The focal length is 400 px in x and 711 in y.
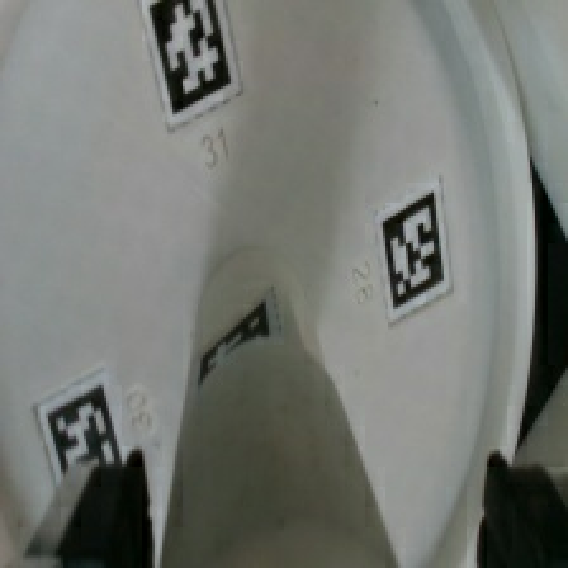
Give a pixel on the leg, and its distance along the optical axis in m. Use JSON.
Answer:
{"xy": [292, 432], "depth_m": 0.068}

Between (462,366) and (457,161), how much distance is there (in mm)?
47

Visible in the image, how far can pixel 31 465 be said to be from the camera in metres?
0.144

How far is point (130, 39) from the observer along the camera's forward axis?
0.128 metres

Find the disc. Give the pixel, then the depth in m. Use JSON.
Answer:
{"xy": [305, 153], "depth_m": 0.141}

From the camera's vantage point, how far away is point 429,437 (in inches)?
6.48

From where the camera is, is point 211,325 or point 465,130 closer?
point 211,325

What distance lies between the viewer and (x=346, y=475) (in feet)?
0.218

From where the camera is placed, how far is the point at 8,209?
0.131m

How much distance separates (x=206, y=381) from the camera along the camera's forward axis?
0.294 feet

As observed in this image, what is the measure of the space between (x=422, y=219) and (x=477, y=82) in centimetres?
3.2

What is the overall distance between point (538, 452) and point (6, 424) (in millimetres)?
205

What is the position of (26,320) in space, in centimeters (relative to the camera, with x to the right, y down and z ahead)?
(-8.9, 0.8, 13.7)

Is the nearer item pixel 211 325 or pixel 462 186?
pixel 211 325

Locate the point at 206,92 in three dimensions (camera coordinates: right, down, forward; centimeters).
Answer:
(-2.7, -3.5, 13.4)

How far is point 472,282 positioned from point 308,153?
0.235 feet

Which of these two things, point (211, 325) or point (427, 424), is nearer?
point (211, 325)

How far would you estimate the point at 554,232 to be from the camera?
16.0 cm

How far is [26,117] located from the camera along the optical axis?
12.7 centimetres
